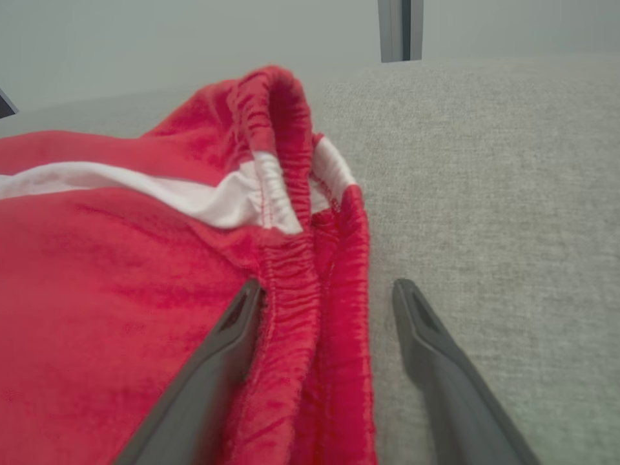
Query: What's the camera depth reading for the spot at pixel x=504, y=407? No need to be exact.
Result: 70 mm
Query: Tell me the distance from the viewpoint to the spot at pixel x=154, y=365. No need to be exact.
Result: 87 mm
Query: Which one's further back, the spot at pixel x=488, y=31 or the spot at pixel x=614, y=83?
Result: The spot at pixel x=488, y=31
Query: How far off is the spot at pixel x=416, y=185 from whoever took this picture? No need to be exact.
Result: 129 mm
